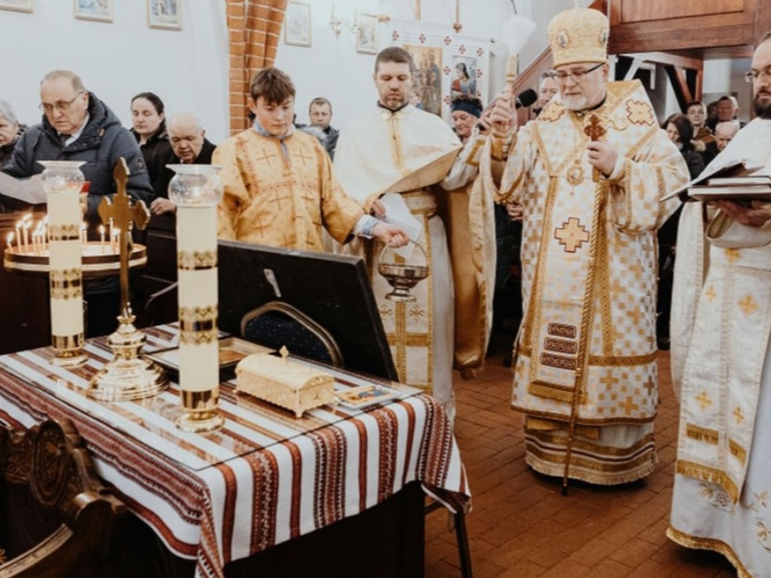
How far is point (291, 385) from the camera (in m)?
1.973
